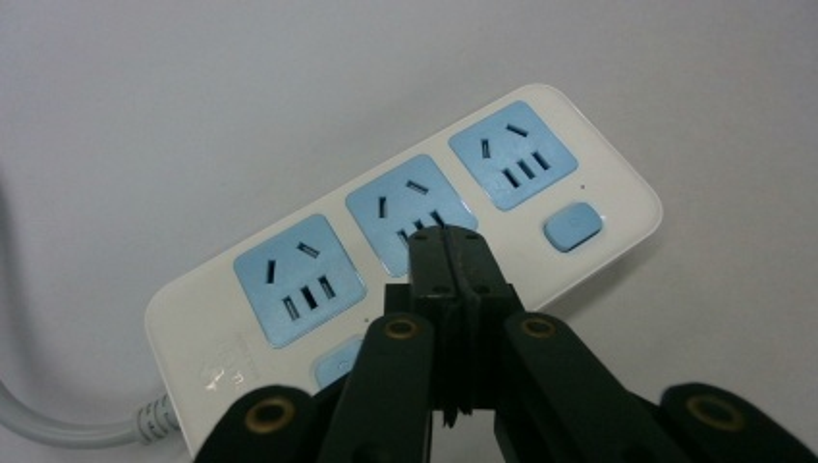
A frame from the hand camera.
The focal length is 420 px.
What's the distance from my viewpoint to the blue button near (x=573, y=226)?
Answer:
About 5.3 inches.
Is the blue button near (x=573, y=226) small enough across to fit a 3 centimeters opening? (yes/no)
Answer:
Yes.
